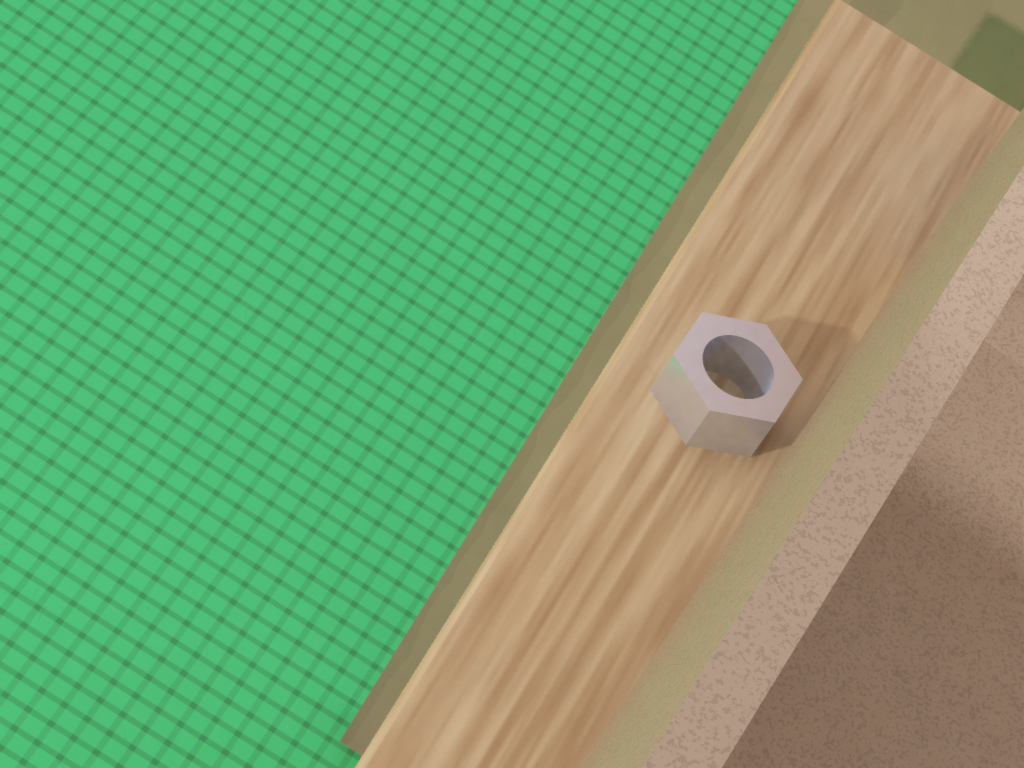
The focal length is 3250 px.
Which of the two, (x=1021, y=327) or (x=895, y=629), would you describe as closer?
(x=895, y=629)

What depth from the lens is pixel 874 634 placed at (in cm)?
83.8

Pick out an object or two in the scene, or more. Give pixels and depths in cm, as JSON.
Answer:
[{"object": "nut", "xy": [741, 364], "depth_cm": 87.0}]

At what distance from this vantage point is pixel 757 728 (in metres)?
0.809

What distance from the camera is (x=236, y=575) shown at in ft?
4.982

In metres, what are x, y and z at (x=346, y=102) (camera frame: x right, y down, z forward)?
(-0.087, -0.148, 1.712)

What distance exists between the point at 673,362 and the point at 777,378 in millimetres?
29

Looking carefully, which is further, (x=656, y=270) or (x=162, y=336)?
(x=162, y=336)

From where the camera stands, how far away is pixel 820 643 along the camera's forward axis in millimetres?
831

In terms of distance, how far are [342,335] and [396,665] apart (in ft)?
0.804

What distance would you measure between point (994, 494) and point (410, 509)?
0.718 m

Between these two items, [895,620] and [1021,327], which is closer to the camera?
[895,620]

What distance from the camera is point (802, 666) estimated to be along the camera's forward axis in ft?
2.705

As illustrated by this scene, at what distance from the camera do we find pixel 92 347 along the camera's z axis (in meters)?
1.565

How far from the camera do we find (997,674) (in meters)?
0.845

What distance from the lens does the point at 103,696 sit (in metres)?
1.457

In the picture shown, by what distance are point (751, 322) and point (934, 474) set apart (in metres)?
0.066

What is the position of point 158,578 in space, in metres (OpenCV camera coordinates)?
(-0.164, 0.090, 1.503)
